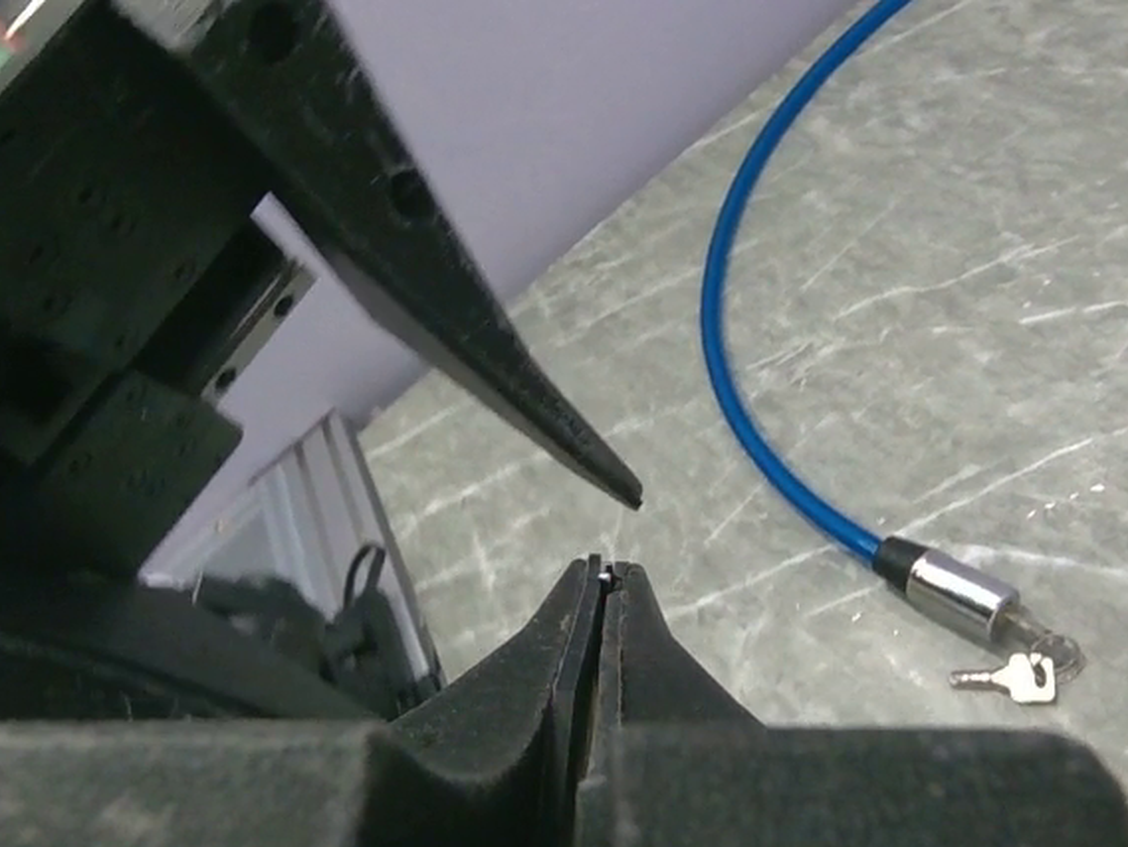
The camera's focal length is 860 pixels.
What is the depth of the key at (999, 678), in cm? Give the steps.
Real size ≈ 4.0 cm
Endpoints: (950, 678), (1055, 678)
Apparent size = 1055 − 950 = 105 px
Distance from the camera = focal length × real size ÷ apparent size = 860 × 4.0 ÷ 105 = 32.8 cm
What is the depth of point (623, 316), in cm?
58.5
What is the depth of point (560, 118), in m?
0.621
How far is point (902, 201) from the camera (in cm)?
51.4
